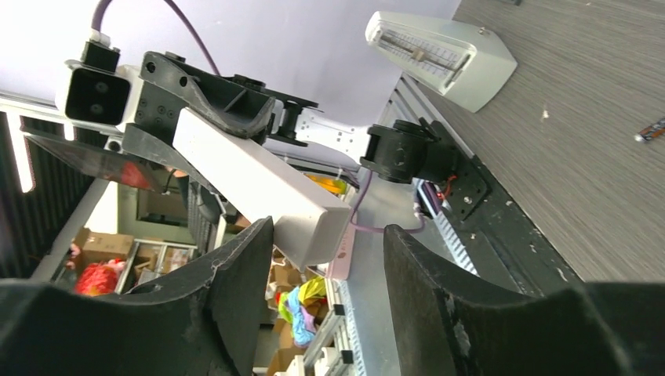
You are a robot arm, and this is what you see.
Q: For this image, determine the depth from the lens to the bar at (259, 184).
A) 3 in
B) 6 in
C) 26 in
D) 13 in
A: B
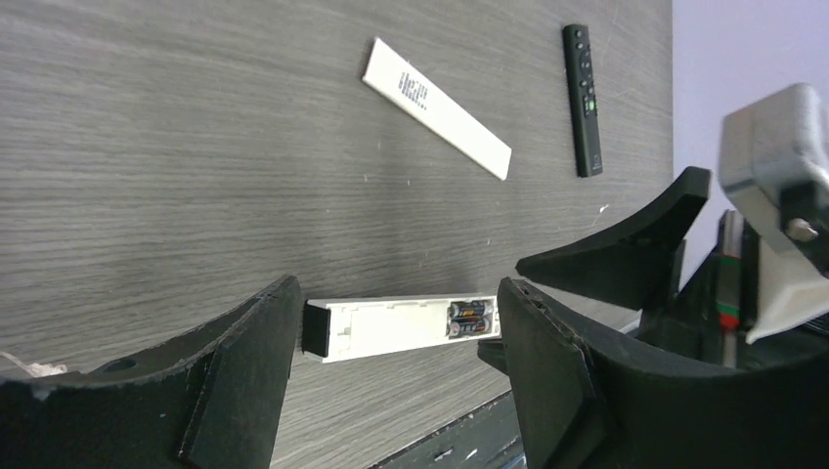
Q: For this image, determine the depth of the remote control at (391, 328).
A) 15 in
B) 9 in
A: B
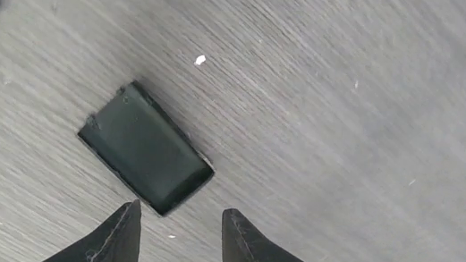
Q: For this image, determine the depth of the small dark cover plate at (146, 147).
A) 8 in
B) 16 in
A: A
